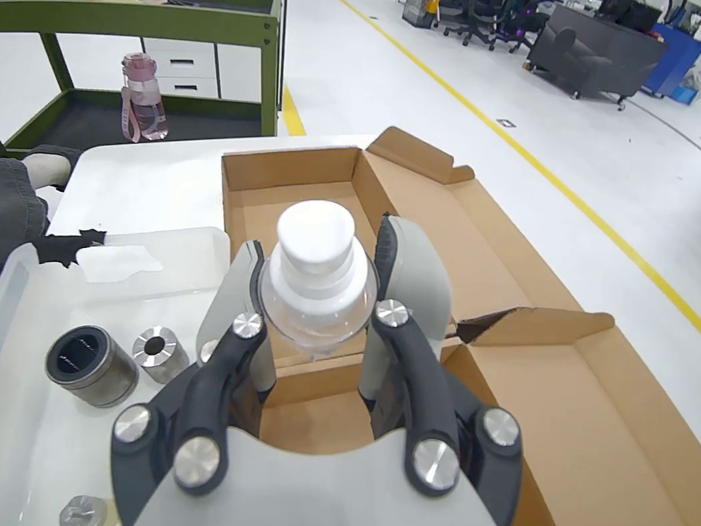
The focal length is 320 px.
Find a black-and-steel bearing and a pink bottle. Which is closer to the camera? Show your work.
Black-and-steel bearing: at (89, 367), depth ~ 25.1 cm
Pink bottle: at (139, 99), depth ~ 83.1 cm
Comparison: 25.1 < 83.1
Answer: black-and-steel bearing
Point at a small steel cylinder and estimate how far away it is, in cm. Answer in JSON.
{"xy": [158, 353], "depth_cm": 28.3}
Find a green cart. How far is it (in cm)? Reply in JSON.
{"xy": [103, 17], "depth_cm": 53.9}
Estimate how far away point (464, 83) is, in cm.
275.0
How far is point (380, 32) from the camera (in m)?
3.446
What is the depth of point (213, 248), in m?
0.337
